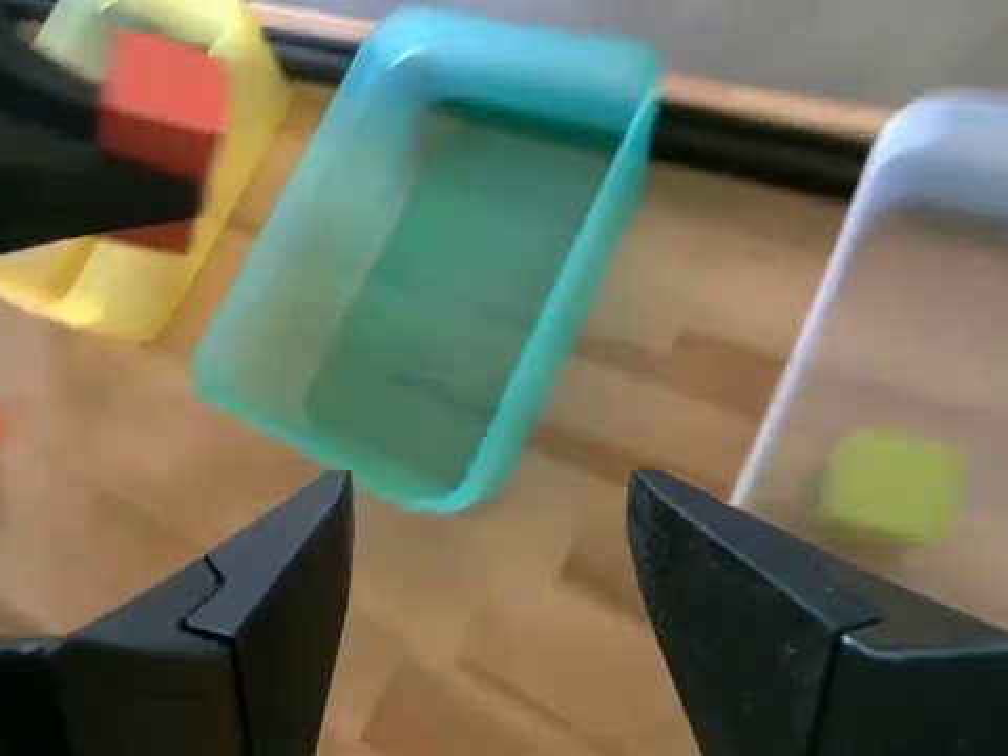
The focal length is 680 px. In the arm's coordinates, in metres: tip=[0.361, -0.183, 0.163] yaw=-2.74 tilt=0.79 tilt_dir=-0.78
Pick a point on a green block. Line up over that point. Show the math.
Green block: pixel (893, 484)
Spot straight below the gripper: (622, 575)
Error right in the picture ~ 0.089 m
Error up in the picture ~ 0.023 m
Picture right, in the arm's axes = (cos(yaw), sin(yaw)) = (cos(-2.74), sin(-2.74)) = (-0.920, -0.391)
Picture up, in the arm's axes = (-sin(yaw), cos(yaw)) = (0.391, -0.920)
Move = error right * picture right + error up * picture up = 0.089 * (-0.920, -0.391) + 0.023 * (0.391, -0.920) = (-0.073, -0.056) m
Target = tip + move = (0.361, -0.183) + (-0.073, -0.056) = (0.288, -0.239) m
Length of the move = sqrt((-0.073)**2 + (-0.056)**2) = 0.092 m
Lined up before the move (within 0.02 m)? 0.092 >= 0.02, so no
